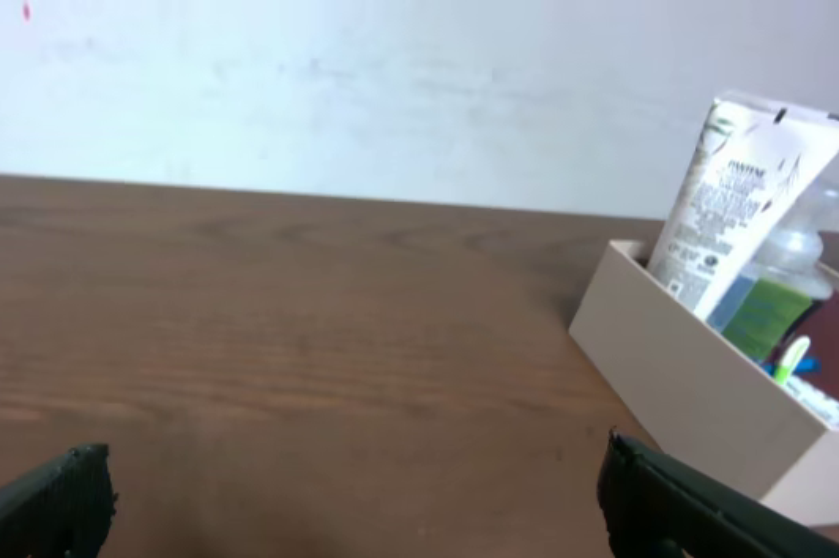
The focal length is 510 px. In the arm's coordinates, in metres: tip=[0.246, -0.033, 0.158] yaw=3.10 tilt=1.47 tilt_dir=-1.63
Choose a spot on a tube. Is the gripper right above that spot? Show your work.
Tube: at (742, 188)
Where the gripper would land: below the picture
Error right in the picture: about 0.259 m
Error up in the picture: about 0.248 m
Picture right, in the arm's axes = (cos(yaw), sin(yaw)) = (cos(3.10), sin(3.10)) = (-0.999, 0.042)
Picture up, in the arm's axes = (-sin(yaw), cos(yaw)) = (-0.042, -0.999)
Move = error right * picture right + error up * picture up = 0.259 * (-0.999, 0.042) + 0.248 * (-0.042, -0.999) = (-0.269, -0.237) m
New position = tip + move = (0.246, -0.033) + (-0.269, -0.237) = (-0.023, -0.270) m
Length of the move = sqrt((-0.269)^2 + (-0.237)^2) = 0.359 m
Lined up (within 0.02 m)? 0.359 >= 0.02, so no
